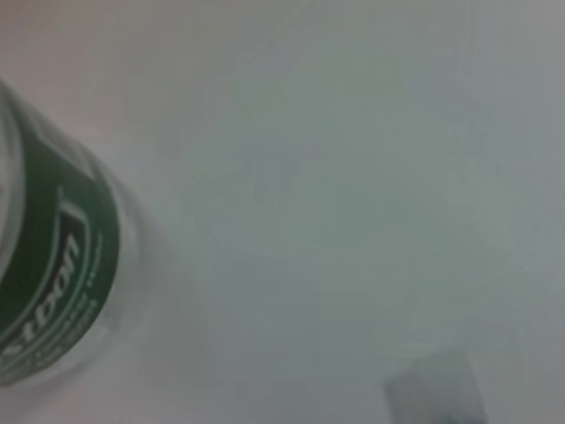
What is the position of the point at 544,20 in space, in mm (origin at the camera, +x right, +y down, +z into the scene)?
(68, -50, 209)

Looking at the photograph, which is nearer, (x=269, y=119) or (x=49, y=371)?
(x=49, y=371)

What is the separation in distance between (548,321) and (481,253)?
0.075 ft

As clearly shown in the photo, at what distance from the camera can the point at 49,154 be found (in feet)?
0.46

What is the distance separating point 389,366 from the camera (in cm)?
19.4

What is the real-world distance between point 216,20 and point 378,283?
82mm

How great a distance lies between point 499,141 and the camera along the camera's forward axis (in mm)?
203

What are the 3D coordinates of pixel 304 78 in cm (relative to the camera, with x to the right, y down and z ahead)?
(0.6, -3.5, 21.1)

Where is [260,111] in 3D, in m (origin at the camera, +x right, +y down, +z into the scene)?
(-0.006, -0.026, 0.210)

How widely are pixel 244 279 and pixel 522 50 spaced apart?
93mm

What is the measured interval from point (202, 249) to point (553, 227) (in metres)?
0.09

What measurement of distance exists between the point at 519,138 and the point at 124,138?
10.2 centimetres

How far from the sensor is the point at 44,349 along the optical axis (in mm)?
157

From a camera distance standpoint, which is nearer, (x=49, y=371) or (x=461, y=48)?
(x=49, y=371)

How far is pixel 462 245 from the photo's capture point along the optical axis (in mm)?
199

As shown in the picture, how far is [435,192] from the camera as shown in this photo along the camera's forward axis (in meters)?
0.20

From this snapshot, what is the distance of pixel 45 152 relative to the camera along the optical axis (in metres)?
0.14

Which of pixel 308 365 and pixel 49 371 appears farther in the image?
pixel 308 365

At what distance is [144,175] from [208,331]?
44 mm

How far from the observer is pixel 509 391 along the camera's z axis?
191 millimetres

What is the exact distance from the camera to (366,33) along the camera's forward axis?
212 millimetres
